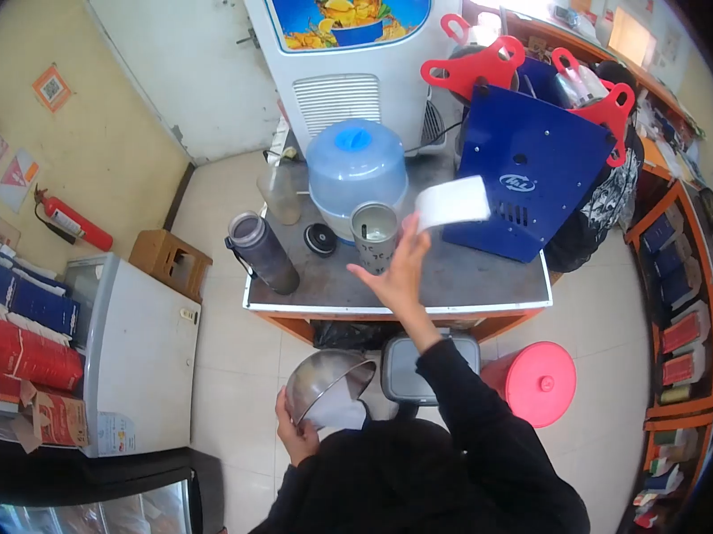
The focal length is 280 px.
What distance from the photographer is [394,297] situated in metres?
0.442

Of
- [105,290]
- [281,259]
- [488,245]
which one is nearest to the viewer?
[281,259]

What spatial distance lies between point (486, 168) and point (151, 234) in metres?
1.558

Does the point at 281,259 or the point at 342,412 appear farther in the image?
the point at 281,259

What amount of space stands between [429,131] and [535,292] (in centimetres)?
55.9

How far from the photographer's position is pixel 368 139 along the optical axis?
50.2 centimetres

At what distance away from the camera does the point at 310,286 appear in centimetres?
66.0

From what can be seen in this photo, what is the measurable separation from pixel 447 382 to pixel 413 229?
246mm

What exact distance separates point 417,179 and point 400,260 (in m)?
0.430

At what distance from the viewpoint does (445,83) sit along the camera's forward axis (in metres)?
0.330

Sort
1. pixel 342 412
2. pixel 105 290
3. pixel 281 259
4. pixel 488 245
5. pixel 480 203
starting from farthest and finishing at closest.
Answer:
pixel 105 290 > pixel 488 245 > pixel 281 259 > pixel 342 412 > pixel 480 203

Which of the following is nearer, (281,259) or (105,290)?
(281,259)

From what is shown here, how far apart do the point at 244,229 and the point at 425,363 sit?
1.271 ft

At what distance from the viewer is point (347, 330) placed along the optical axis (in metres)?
1.230

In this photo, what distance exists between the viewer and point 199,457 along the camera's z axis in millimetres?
1119

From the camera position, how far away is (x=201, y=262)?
5.185ft

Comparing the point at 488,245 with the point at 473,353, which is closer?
the point at 488,245

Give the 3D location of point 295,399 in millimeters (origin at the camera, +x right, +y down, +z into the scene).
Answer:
(-96, 215, 402)

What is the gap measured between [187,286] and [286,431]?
138.8cm

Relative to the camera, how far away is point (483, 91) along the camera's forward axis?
0.294 meters

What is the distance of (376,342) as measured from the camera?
120.5cm

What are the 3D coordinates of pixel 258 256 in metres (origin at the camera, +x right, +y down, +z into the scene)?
(-0.181, -0.020, 0.486)

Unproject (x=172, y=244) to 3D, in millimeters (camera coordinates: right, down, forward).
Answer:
(-1008, -123, 1271)
